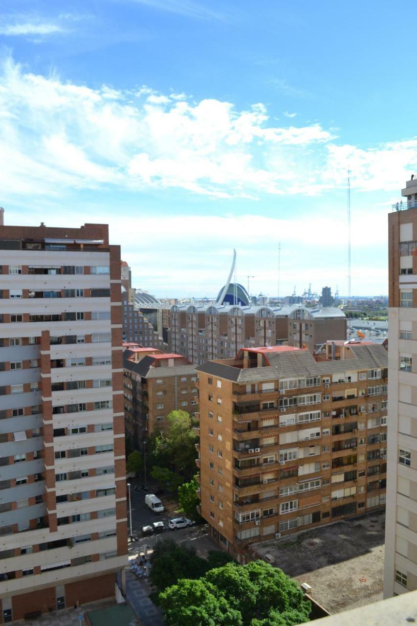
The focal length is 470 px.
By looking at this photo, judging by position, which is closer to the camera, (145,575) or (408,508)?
(408,508)

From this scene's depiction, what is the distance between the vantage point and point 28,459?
1526 inches

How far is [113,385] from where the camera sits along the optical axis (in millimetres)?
40531

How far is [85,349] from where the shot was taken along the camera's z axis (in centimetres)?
3975

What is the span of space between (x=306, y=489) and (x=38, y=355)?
2821cm

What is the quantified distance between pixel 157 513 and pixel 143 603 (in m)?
17.7

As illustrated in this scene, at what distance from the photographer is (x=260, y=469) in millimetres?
43500

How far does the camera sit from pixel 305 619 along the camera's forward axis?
29188 millimetres

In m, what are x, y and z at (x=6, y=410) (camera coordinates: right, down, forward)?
(-16.24, 7.83, 37.91)

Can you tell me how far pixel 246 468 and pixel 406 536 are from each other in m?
17.5

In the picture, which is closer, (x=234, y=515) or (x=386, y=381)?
(x=234, y=515)

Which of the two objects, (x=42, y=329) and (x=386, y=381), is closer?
(x=42, y=329)

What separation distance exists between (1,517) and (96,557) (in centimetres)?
863

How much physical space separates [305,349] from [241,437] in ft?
40.4

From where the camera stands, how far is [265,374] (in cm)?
4462

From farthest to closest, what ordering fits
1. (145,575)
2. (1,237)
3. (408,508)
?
(145,575) → (1,237) → (408,508)

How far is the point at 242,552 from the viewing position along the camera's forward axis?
43312 mm

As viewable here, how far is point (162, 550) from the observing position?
39844 millimetres

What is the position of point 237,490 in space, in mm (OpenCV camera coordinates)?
(2616, 16073, 42844)

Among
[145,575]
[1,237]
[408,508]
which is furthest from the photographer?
[145,575]

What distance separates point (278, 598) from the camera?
29266mm

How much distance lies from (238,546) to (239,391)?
14.3 metres

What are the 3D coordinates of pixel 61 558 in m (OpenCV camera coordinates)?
(-12.07, 20.15, 38.75)
